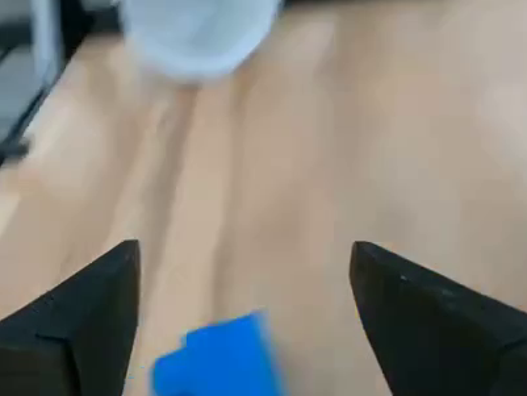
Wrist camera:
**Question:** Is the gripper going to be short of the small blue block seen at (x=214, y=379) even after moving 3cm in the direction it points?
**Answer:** Yes.

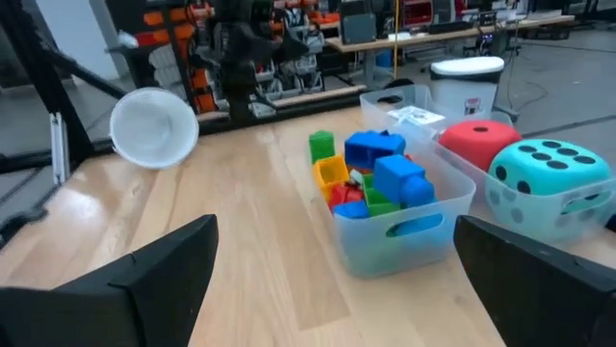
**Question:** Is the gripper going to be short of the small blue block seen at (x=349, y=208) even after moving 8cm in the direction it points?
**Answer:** Yes.

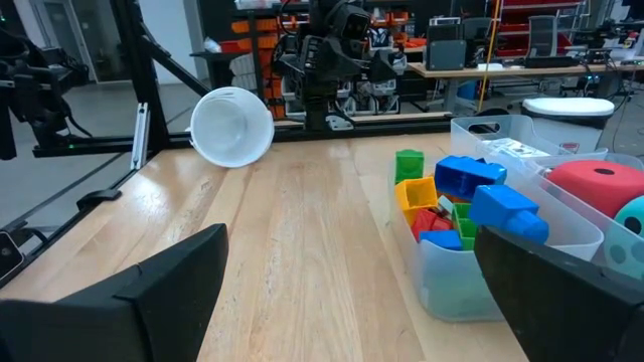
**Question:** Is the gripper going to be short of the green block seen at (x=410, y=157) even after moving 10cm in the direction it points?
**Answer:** Yes.

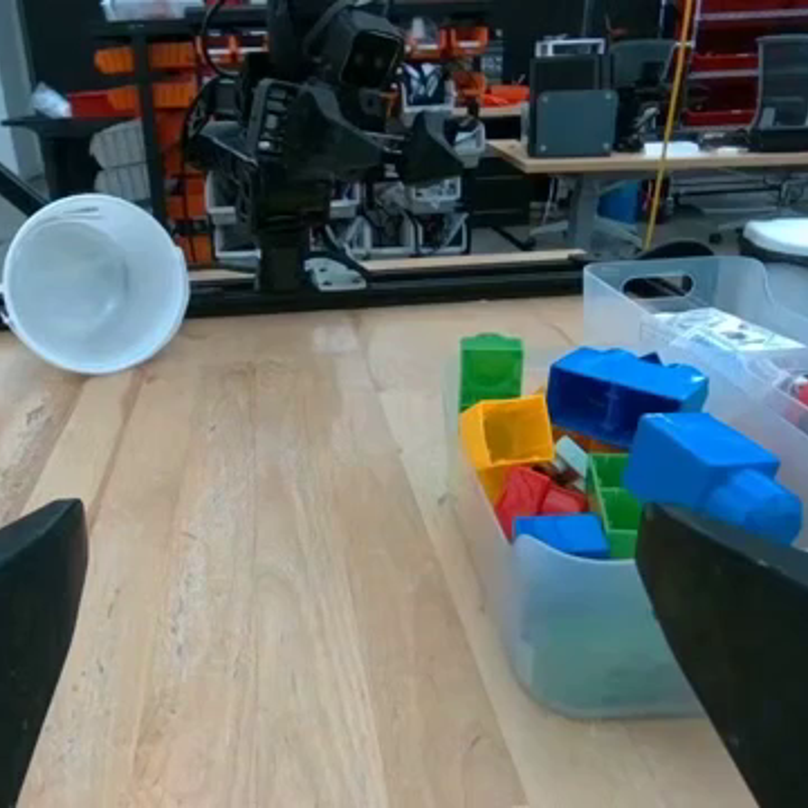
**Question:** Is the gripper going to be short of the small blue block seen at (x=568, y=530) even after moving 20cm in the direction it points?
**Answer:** No.

